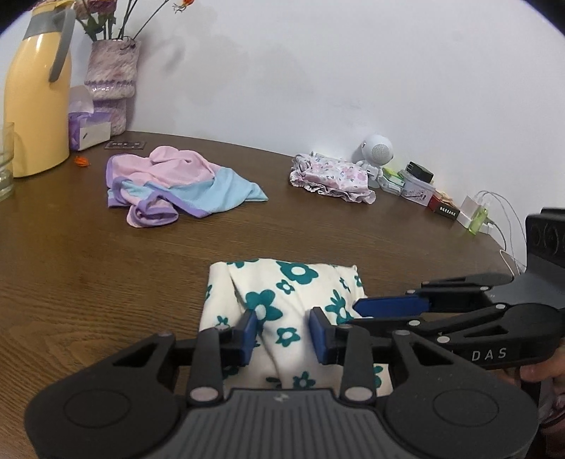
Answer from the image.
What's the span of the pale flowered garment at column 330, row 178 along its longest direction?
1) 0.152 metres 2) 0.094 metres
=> 1
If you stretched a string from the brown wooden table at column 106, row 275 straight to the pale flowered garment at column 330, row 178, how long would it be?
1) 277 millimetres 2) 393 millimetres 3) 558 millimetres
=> 2
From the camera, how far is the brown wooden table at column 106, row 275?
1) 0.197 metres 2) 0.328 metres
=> 1
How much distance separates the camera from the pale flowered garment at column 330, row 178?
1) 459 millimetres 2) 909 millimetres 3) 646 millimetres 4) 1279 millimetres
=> 1
